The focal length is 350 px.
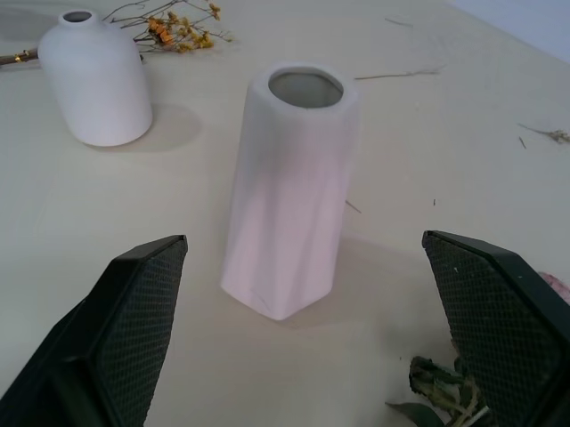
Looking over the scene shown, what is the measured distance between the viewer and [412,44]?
514 millimetres

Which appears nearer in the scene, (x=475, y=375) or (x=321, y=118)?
(x=475, y=375)

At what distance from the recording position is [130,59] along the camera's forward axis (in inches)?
10.55

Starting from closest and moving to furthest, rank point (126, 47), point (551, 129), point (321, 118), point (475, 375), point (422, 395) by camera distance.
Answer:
point (475, 375) → point (321, 118) → point (422, 395) → point (126, 47) → point (551, 129)

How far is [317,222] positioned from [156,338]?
110mm

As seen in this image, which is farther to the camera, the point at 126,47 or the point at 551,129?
the point at 551,129

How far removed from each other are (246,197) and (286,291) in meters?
0.063

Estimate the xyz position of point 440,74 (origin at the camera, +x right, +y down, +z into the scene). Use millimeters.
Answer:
(213, -181, 462)

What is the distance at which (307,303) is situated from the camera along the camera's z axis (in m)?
0.211

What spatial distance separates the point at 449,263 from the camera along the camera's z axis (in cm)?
9.0

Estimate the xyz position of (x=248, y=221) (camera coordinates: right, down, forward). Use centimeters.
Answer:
(-1.7, 0.5, 18.7)

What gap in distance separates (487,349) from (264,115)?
11.4 centimetres

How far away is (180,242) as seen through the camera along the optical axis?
0.319 ft

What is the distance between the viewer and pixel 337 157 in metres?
0.157

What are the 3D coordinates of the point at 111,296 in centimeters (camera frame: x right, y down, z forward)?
(-3.1, 1.6, 6.5)

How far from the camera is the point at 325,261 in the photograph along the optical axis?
0.633ft

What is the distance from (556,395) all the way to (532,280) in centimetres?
2.0

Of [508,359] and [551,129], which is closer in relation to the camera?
[508,359]

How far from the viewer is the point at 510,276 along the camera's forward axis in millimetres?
69

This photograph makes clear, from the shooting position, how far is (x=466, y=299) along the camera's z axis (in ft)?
0.267

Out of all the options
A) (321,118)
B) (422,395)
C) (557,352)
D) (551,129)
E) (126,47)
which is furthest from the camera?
(551,129)

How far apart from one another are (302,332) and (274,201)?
8.9 centimetres
